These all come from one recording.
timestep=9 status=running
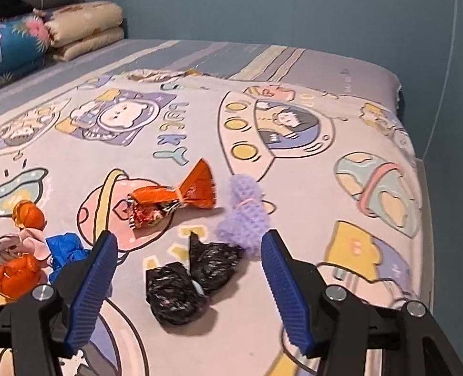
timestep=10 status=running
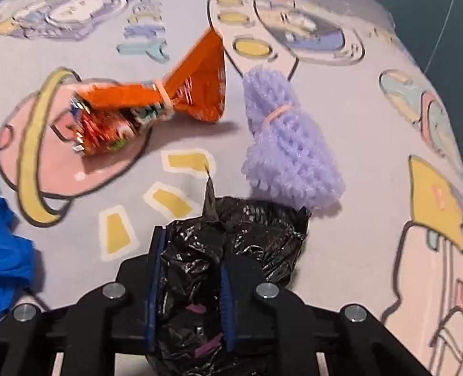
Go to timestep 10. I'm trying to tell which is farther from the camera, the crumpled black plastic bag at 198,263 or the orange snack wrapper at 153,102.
The orange snack wrapper
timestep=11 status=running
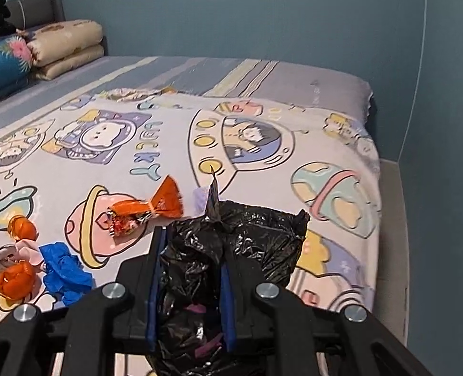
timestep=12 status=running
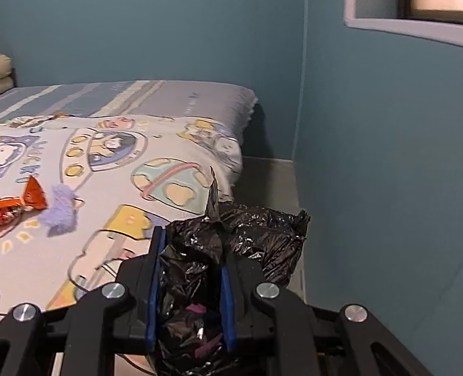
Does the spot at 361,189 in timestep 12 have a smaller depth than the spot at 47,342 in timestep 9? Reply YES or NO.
NO
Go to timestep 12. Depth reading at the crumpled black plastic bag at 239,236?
~134 mm
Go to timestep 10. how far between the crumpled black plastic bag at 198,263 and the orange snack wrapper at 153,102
~127 mm
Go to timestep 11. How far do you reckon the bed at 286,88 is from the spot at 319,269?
~883 mm
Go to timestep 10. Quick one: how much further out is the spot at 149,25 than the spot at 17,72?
~90 mm
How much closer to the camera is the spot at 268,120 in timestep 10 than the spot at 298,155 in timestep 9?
280 mm
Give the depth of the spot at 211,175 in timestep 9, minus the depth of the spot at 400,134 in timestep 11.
-1068 mm
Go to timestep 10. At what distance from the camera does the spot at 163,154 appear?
~210 mm
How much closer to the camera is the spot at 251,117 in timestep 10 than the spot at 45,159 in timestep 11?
381 mm
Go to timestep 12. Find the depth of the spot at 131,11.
~1422 mm
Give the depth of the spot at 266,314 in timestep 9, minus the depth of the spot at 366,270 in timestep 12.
-243 mm
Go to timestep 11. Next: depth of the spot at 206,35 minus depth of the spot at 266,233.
~1436 mm
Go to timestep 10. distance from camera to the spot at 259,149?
~179 mm
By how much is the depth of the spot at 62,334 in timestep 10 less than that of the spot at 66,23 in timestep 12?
1407 mm
